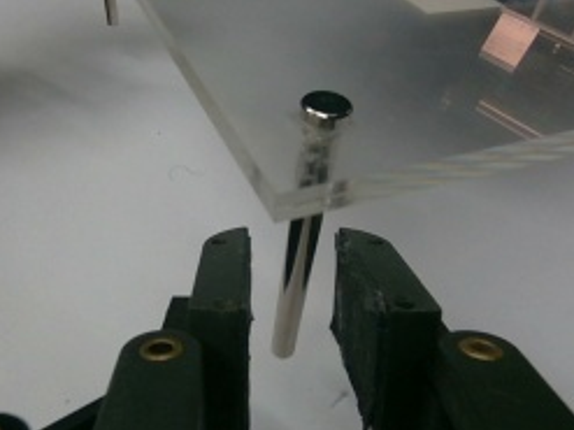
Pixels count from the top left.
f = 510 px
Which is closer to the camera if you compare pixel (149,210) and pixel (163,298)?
Pixel (163,298).

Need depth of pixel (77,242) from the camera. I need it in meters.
~0.195 m.

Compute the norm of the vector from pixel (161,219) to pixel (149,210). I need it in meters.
~0.009 m.

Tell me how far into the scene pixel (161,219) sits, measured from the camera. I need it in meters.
~0.198 m.

